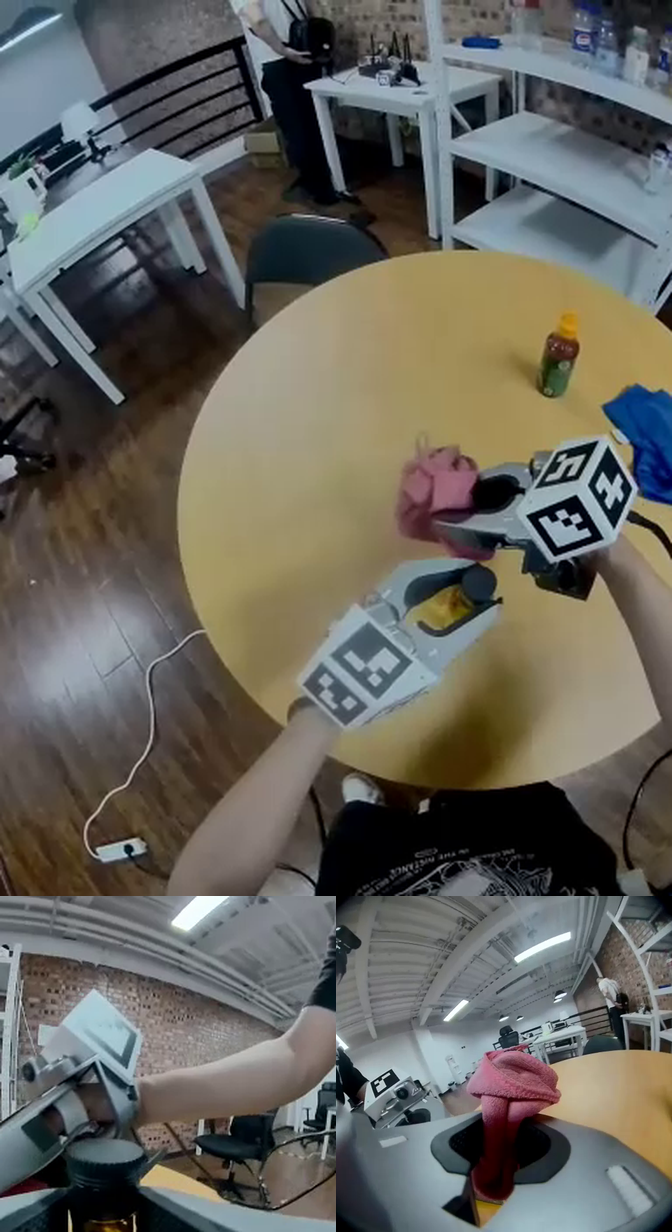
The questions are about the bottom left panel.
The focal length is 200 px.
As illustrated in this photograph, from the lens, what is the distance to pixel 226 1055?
3.370 metres

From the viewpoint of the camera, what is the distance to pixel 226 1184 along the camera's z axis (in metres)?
1.606

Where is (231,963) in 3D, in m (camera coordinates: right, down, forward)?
(1.101, -1.639, 3.256)

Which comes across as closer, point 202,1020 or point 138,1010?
point 138,1010

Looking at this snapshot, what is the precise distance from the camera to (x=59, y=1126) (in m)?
0.104

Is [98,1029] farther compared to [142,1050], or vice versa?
[142,1050]

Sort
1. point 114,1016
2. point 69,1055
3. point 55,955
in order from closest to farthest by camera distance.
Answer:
point 69,1055
point 114,1016
point 55,955

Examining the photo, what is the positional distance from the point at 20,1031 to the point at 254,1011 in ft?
13.210

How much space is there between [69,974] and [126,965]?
725mm

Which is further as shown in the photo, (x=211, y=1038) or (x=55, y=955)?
(x=211, y=1038)

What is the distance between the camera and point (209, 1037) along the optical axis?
3.133m

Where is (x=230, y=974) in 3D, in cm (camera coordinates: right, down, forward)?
(101.2, -137.3, 312.4)

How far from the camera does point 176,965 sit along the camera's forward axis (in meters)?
2.822

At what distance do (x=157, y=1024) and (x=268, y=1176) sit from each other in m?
2.240

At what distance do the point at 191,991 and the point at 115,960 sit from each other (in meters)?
1.209

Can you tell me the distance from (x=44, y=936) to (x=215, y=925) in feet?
6.681

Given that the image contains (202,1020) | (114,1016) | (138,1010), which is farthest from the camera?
(202,1020)

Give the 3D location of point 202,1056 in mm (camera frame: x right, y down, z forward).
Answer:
(494, -116, 2992)

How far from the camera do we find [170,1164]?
2294 millimetres

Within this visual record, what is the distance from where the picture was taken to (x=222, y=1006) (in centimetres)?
342.9

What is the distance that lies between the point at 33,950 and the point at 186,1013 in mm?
2070

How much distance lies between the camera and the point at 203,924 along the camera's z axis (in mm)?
2400

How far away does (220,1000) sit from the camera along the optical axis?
336.7cm
